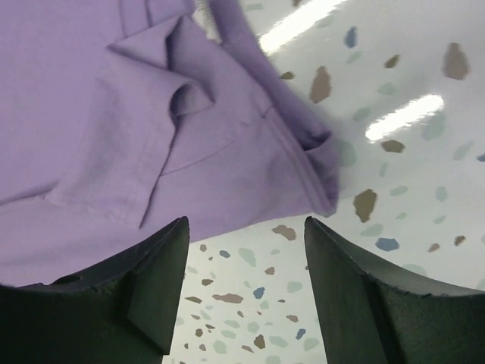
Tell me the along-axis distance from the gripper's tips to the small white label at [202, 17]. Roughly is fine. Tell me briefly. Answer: 0.12 m more.
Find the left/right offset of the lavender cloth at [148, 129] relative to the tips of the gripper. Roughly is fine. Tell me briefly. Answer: 0.08 m left, more or less.
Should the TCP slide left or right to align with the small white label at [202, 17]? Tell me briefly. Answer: Left, no doubt.
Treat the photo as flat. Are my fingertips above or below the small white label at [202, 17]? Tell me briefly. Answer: In the photo, the fingertips are below the small white label at [202, 17].
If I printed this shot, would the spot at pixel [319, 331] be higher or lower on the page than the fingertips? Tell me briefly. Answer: In the shot, the spot at pixel [319, 331] appears lower than the fingertips.
